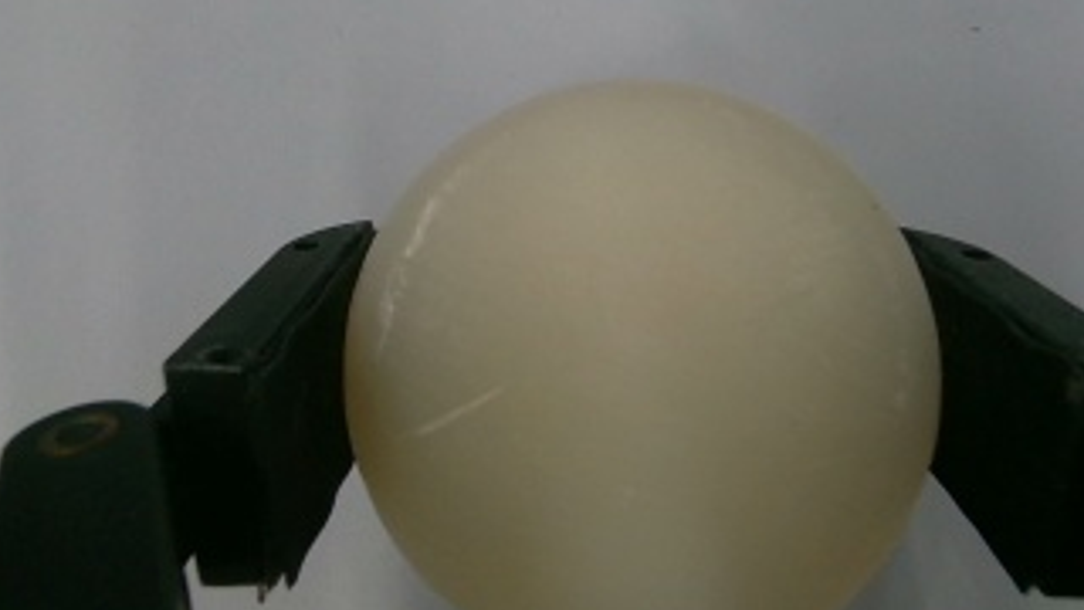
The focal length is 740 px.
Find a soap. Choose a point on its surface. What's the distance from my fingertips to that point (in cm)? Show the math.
Where the fingertips would meet: at (612, 269), depth ≈ 11.2 cm
Soap: at (641, 350), depth ≈ 7.2 cm
Forward = object depth − fingertip depth = 7.2 − 11.2 = -4.0 cm
Right of the fingertips ≈ 0.0 cm
Down from the fingertips ≈ 0.5 cm
Straight-line distance = √(forward² + right² + down²) = √((-4.0)² + 0.0² + 0.5²) = 4.0 cm
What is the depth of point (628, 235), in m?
0.07
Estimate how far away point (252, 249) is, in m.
0.11
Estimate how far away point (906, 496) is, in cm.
6.3
